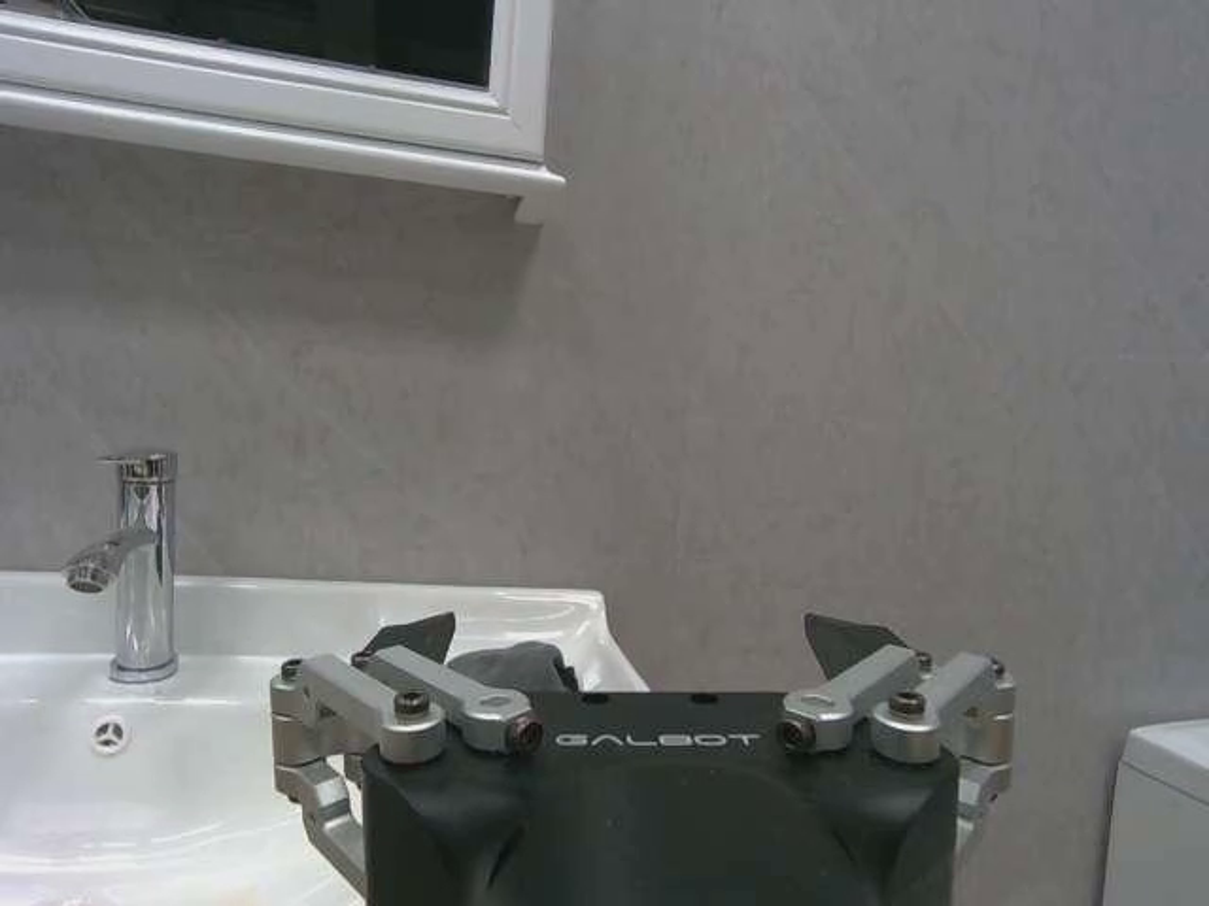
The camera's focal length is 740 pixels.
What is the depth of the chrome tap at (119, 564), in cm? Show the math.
Actual size ≈ 19.0 cm
Edges: (119, 455), (119, 682)
Apparent size = 682 - 455 = 227 px
Distance = focal length · actual size / apparent size = 740 · 19.0 / 227 = 61.9 cm
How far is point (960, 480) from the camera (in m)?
0.84
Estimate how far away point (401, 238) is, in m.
0.70
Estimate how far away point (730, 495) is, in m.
0.79
